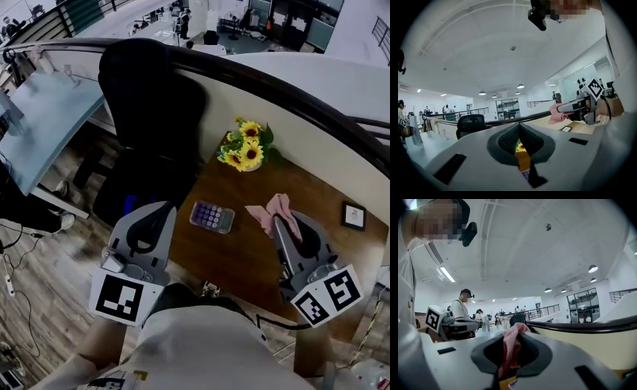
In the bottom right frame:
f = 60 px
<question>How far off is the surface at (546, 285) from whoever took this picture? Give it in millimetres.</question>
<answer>5180</answer>
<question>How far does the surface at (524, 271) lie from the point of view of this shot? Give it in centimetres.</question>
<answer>370.4</answer>
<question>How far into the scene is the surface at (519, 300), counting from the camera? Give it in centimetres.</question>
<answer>538.9</answer>
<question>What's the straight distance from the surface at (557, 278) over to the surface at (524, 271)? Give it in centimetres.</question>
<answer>284.1</answer>
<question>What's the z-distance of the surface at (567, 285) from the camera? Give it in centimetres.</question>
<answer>463.5</answer>
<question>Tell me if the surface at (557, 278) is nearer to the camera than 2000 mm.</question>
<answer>No.</answer>
